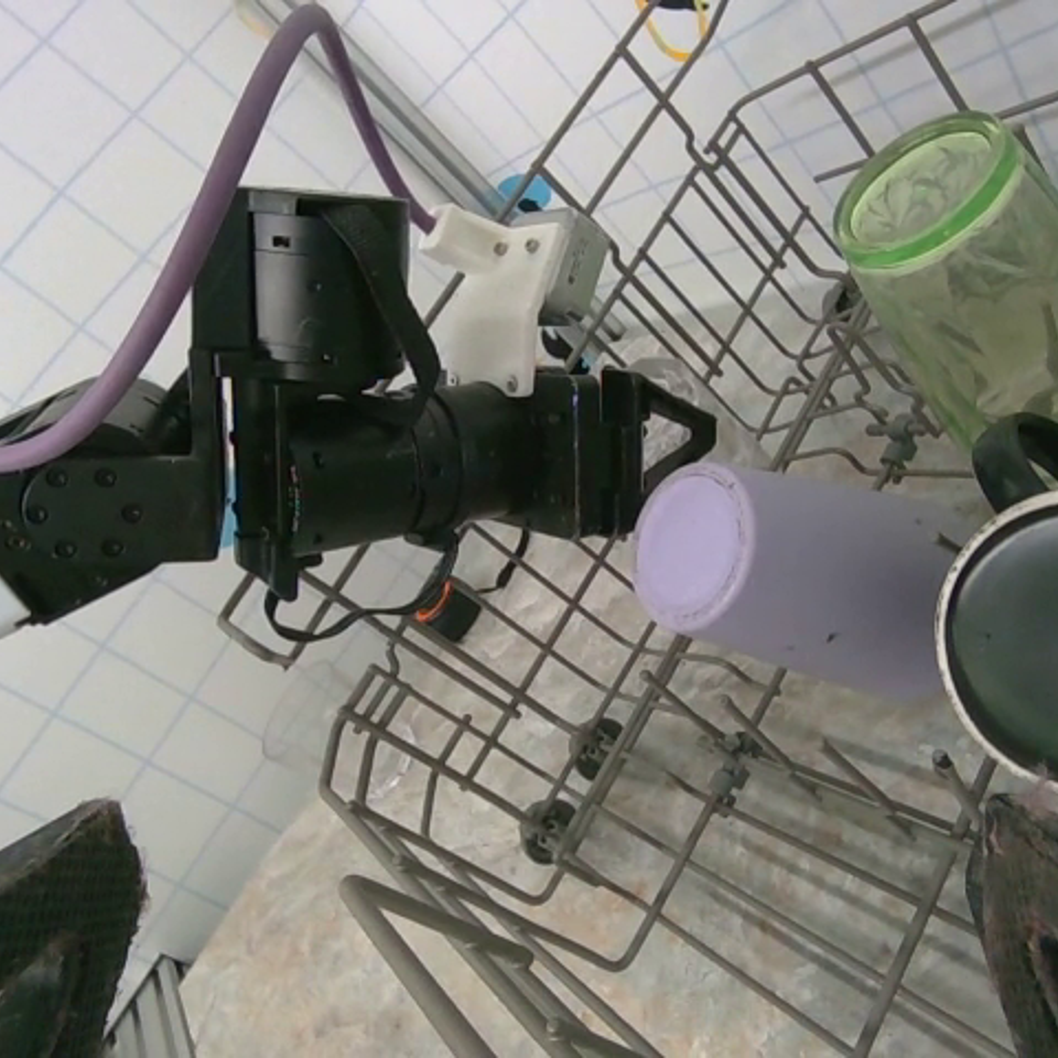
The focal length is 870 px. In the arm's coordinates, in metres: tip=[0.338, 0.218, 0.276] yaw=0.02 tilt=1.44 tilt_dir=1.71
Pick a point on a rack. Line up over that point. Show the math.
Rack: pixel (629, 816)
Going straight down, the gripper lands: below the picture
Offset right in the picture ≈ -0.183 m
Offset up in the picture ≈ 0.228 m
Picture right, in the arm's axes = (cos(yaw), sin(yaw)) = (cos(0.02), sin(0.02)) = (1.000, 0.020)
Picture up, in the arm's axes = (-sin(yaw), cos(yaw)) = (-0.020, 1.000)
Move = offset right · picture right + offset up · picture up = -0.183 · (1.000, 0.020) + 0.228 · (-0.020, 1.000) = (-0.188, 0.224) m
New position = tip + move = (0.338, 0.218) + (-0.188, 0.224) = (0.150, 0.442) m
Distance to move = √((-0.188)² + 0.224²) = 0.292 m
Lined up before the move (within 0.02 m)? 0.292 ≥ 0.02, so no
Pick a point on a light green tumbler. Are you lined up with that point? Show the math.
Light green tumbler: pixel (1001, 307)
Going straight down, the gripper lands: below the picture
Offset right in the picture ≈ 0.092 m
Offset up in the picture ≈ 0.216 m
Picture right, in the arm's axes = (cos(yaw), sin(yaw)) = (cos(0.02), sin(0.02)) = (1.000, 0.020)
Picture up, in the arm's axes = (-sin(yaw), cos(yaw)) = (-0.020, 1.000)
Move = offset right · picture right + offset up · picture up = 0.092 · (1.000, 0.020) + 0.216 · (-0.020, 1.000) = (0.088, 0.218) m
New position = tip + move = (0.338, 0.218) + (0.088, 0.218) = (0.426, 0.436) m
Distance to move = √(0.088² + 0.218²) = 0.235 m
Lined up (within 0.02 m)? 0.235 ≥ 0.02, so no
